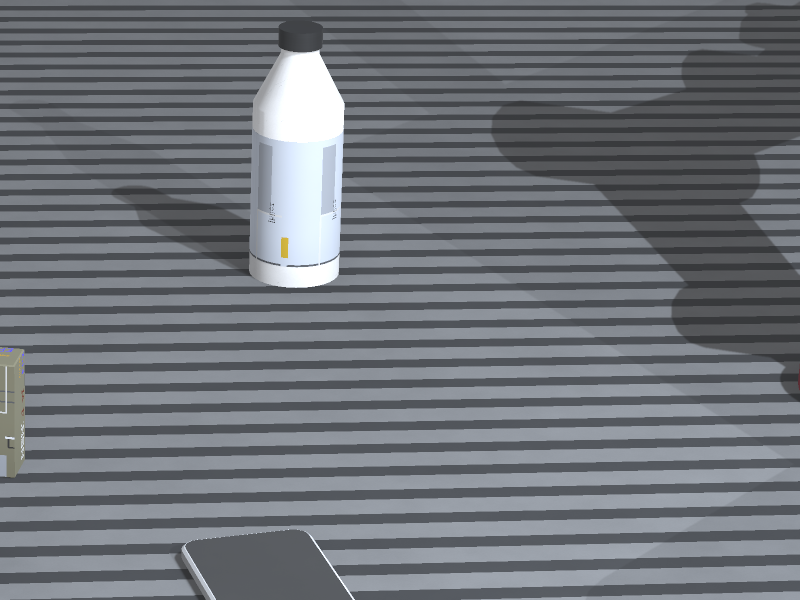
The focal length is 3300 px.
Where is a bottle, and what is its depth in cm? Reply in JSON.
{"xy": [296, 165], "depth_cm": 222.1}
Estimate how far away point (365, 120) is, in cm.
258.7
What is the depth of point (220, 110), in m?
2.596
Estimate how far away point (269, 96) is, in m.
2.217
